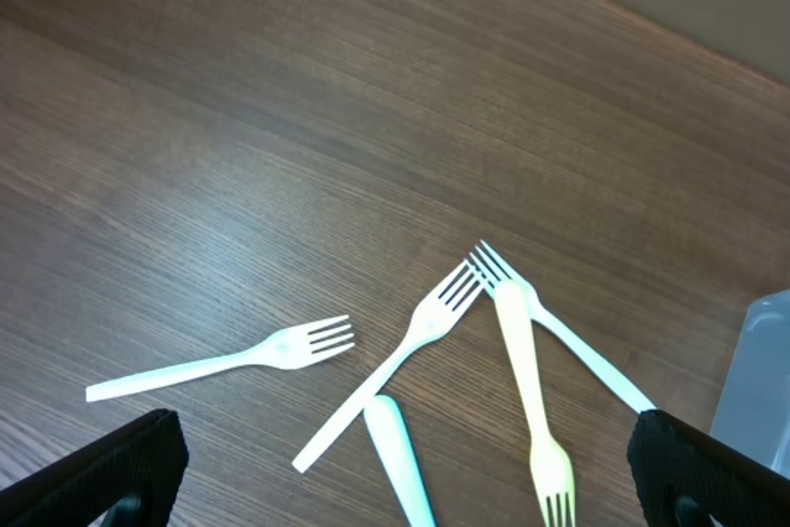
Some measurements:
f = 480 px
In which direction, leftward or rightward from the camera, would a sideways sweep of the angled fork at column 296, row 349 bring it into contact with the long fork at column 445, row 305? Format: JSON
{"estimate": "rightward"}

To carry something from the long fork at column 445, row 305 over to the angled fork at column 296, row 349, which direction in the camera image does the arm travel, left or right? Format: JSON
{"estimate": "left"}

